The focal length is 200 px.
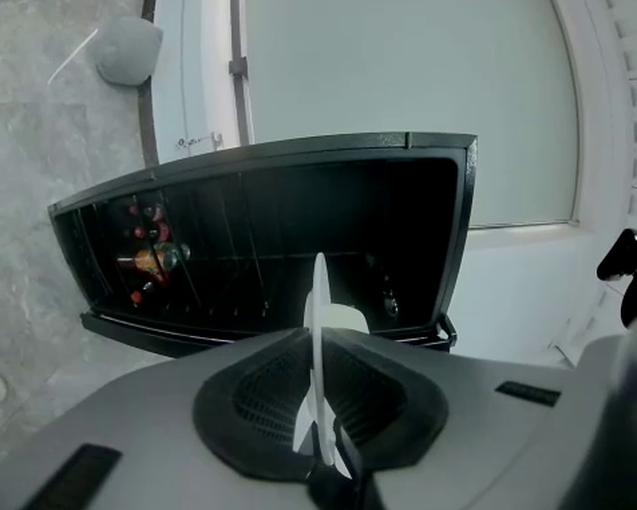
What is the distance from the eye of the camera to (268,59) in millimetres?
637

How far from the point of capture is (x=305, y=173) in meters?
0.504

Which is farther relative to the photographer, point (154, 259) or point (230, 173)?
point (154, 259)

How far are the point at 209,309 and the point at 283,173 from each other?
0.392m

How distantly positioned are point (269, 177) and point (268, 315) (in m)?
0.351

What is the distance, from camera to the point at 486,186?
792 mm

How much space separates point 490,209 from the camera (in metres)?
0.839

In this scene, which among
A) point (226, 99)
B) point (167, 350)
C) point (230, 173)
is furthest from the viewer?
point (226, 99)

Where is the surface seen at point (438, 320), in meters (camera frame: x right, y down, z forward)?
(0.226, 0.129, 0.349)

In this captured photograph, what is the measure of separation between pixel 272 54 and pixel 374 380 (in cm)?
109.9

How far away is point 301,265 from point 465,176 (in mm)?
457

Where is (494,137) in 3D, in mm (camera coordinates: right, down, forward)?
(850, -540, 682)

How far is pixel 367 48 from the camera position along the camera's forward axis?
1.923 feet

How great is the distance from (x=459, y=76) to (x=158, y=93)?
129.8cm

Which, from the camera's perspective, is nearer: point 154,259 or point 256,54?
point 154,259

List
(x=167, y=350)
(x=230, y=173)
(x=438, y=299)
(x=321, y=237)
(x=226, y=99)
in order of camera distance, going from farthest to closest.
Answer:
(x=226, y=99), (x=321, y=237), (x=167, y=350), (x=438, y=299), (x=230, y=173)

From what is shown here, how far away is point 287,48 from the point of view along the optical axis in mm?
611

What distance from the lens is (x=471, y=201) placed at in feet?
0.800

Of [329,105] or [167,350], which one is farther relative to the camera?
[329,105]

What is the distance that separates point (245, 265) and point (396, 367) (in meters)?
0.600

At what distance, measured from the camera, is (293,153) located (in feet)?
0.738

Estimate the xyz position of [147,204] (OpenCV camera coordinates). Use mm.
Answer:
(-474, -129, 450)

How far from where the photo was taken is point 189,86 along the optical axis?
1.711 ft
